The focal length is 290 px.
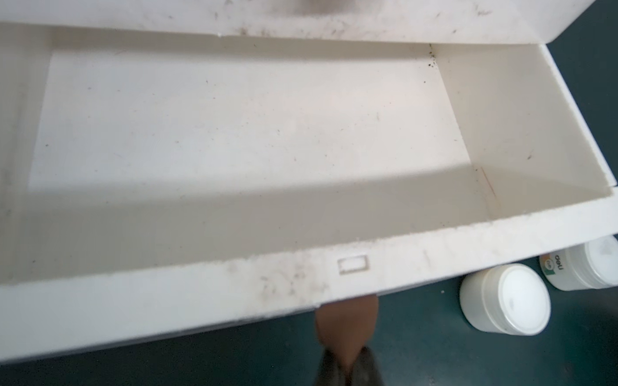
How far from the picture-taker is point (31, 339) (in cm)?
7.0

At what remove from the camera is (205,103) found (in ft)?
0.519

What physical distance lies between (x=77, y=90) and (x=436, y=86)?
195 mm

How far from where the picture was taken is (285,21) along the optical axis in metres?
0.100

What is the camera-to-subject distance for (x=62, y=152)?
0.142m

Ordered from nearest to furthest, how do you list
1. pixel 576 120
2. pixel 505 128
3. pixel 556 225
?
pixel 556 225, pixel 576 120, pixel 505 128

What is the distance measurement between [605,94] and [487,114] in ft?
0.677

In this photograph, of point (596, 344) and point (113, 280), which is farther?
point (596, 344)

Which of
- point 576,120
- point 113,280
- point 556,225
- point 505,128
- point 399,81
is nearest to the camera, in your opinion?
point 113,280

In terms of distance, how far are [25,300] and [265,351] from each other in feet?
0.312

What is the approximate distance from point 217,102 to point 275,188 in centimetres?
5.2

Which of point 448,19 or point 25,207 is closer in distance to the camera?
point 448,19

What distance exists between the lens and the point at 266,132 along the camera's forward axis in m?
0.159

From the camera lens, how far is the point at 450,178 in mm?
169

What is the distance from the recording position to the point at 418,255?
8.3 centimetres

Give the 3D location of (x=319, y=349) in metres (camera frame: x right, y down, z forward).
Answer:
(0.006, 0.073, 0.145)

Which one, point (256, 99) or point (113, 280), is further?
point (256, 99)

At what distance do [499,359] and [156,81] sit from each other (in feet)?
0.760

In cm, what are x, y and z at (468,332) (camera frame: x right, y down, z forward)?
(9.2, 7.5, 15.8)

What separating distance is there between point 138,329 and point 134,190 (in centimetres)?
8.4

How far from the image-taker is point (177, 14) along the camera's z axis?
0.095 m

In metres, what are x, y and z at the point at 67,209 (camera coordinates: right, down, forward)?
(-0.098, 0.007, 0.136)

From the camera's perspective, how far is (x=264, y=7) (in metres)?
0.096
